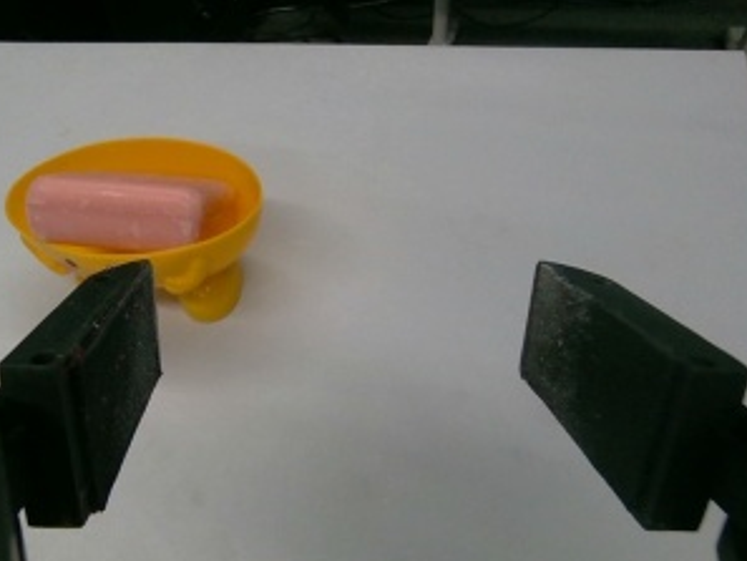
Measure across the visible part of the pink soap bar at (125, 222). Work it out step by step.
Physical size ≈ 3.1 cm
Edge pixels: (125, 174), (125, 250)
Size in pixels = 250 - 174 = 76 px
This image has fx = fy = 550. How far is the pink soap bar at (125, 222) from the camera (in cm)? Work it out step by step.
Distance from the camera = focal length × physical size / size in pixels = 550 × 3.1 / 76 = 22.4 cm
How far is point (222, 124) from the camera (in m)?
0.365
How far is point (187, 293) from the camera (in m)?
0.255
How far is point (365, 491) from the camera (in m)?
0.200
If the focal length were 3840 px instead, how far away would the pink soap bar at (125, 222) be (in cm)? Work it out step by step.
Distance from the camera = focal length × physical size / size in pixels = 3840 × 3.1 / 76 = 156.6 cm
